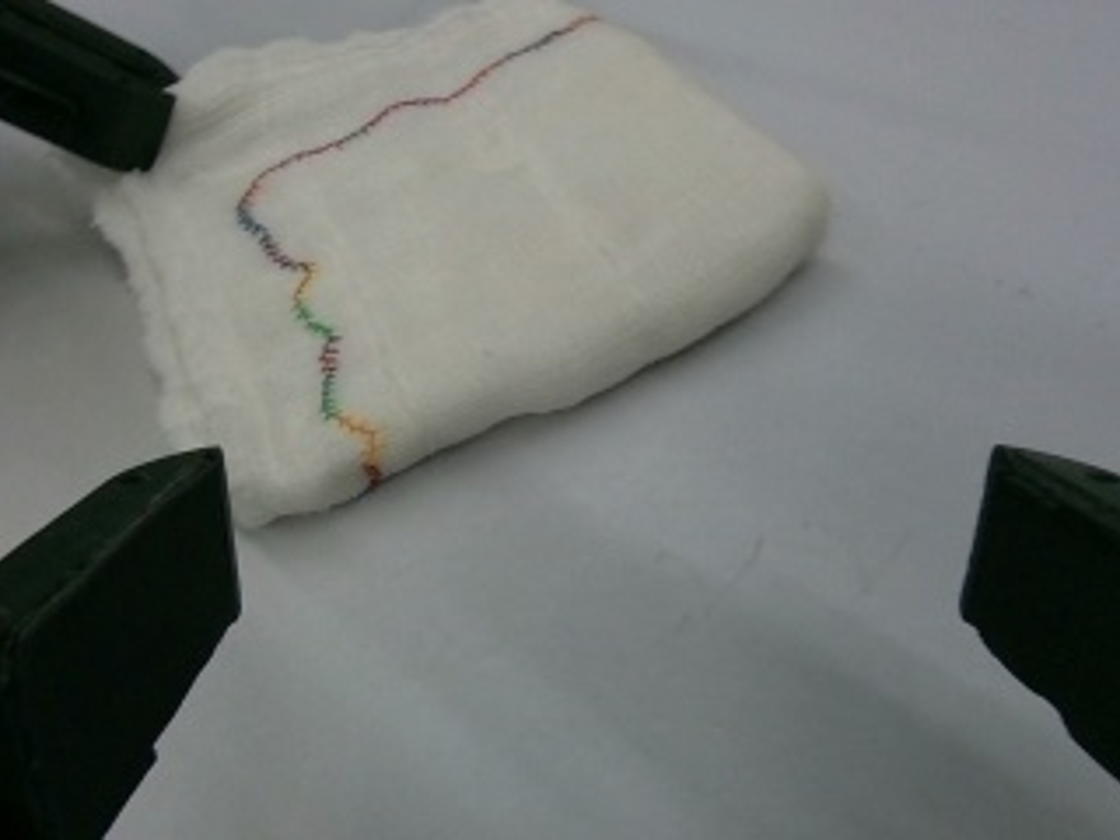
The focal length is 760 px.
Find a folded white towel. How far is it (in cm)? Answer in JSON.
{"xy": [488, 246], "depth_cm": 16.6}
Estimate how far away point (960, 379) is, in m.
0.15
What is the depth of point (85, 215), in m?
0.23
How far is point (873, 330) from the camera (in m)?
0.16
